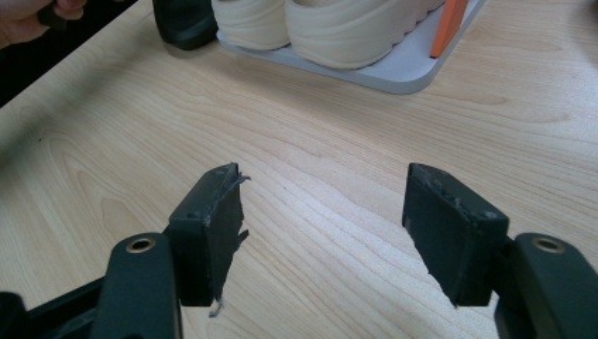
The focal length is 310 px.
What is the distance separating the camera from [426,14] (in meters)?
0.251

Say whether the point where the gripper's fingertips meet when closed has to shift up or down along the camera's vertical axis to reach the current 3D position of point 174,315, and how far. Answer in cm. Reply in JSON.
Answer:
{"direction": "down", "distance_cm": 1.8}

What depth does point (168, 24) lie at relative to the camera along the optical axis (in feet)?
1.180

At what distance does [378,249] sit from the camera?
0.175 meters

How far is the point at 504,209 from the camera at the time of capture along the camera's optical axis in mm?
166

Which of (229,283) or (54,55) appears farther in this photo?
(54,55)

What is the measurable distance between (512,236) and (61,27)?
1.449 ft

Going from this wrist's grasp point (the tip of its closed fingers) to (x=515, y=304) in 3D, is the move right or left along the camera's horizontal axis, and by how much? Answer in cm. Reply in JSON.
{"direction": "right", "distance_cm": 3.7}

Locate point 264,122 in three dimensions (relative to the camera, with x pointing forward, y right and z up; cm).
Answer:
(25.8, -2.8, 3.9)

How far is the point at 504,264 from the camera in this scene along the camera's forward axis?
68 mm

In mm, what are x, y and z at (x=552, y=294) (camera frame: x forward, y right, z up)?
(52, 44, -22)

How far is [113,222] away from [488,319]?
0.262 meters

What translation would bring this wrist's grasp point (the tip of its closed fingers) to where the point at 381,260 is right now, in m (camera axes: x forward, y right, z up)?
(0.058, 0.038, -0.044)

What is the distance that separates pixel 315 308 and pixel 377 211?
0.067 metres

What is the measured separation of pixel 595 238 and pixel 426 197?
0.411 ft

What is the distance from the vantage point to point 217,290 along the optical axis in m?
0.075

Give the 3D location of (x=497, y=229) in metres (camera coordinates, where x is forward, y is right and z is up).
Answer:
(0.067, 0.044, -0.013)

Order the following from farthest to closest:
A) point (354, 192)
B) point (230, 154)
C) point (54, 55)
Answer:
point (54, 55), point (230, 154), point (354, 192)

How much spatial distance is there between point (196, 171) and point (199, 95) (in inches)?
3.77

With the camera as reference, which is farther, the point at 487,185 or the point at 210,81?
the point at 210,81

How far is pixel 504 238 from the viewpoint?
68mm

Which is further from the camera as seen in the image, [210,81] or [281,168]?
[210,81]

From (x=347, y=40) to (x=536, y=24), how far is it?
14.6 cm

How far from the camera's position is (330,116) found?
239mm

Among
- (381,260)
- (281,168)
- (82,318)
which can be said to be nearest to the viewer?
(82,318)

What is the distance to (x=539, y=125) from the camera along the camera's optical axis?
18.6cm

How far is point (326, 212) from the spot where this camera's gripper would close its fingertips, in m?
0.087
